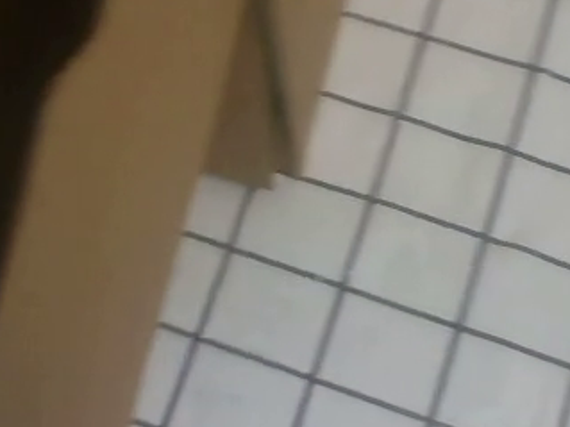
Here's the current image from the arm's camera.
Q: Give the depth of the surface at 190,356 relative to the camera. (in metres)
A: The surface at 190,356 appears at a camera distance of 0.433 metres.
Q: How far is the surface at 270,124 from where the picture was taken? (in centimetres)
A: The surface at 270,124 is at a depth of 39.4 centimetres.
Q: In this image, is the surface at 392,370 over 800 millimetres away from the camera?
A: no
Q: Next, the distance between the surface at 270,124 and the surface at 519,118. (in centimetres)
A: In the real scene, the surface at 270,124 and the surface at 519,118 are separated by 12.7 centimetres, point to point.
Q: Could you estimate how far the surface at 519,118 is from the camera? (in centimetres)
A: The camera sees the surface at 519,118 at a depth of 46.4 centimetres.
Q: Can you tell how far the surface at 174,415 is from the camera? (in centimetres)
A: The depth of the surface at 174,415 is 42.4 centimetres.
